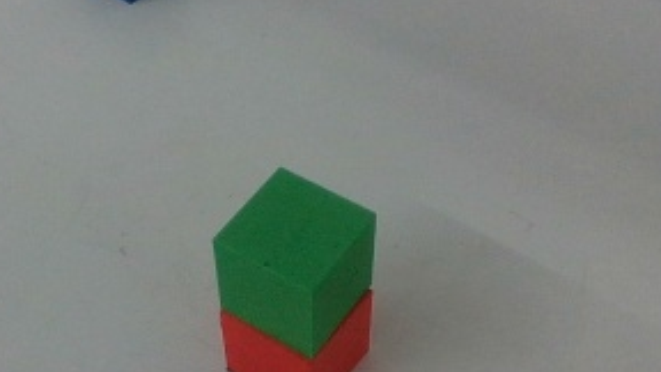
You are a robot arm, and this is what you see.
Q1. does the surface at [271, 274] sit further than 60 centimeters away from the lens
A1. No

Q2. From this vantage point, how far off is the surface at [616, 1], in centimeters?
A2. 67.6 centimeters

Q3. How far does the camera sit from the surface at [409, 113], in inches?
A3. 24.1 inches

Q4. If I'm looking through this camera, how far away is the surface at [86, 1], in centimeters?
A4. 67.1 centimeters

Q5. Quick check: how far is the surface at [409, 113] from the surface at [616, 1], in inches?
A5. 6.4 inches

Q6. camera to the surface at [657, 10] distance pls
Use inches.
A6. 26.4 inches

